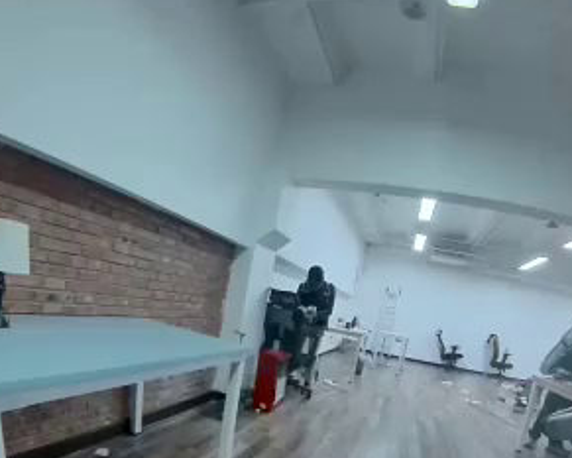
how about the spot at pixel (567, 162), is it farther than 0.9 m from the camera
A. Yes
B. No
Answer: A
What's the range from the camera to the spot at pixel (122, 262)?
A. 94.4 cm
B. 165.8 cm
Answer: B
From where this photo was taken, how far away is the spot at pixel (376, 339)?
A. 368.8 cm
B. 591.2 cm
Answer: B
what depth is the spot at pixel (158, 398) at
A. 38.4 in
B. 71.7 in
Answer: B
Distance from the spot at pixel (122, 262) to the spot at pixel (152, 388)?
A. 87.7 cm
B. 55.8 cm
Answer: A
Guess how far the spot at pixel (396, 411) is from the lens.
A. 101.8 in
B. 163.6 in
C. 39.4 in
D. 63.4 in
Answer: A
